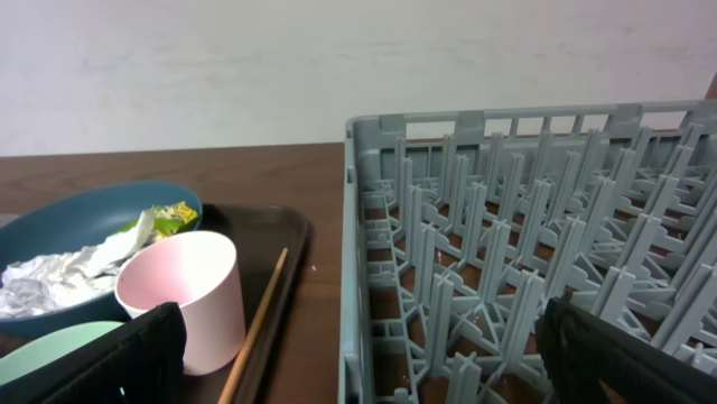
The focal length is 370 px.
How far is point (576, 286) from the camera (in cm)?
30.5
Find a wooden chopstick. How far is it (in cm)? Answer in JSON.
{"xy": [240, 363], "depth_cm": 26.6}
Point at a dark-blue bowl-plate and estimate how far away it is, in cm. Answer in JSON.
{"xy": [71, 225], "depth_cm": 39.3}
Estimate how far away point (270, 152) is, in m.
0.596
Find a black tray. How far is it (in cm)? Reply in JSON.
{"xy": [264, 229], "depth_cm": 41.4}
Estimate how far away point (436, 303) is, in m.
0.224
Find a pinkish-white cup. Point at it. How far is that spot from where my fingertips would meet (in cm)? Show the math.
Where the fingertips would meet: at (354, 333), depth ≈ 9.5 cm
Pinkish-white cup: at (183, 271), depth ≈ 27.4 cm
Ahead = object depth − fingertip depth = 27.4 − 9.5 = 17.9 cm
Right of the fingertips ≈ -13.0 cm
Down from the fingertips ≈ 1.9 cm
Total distance = √(ahead² + right² + down²) = √(17.9² + (-13.0)² + 1.9²) = 22.2 cm
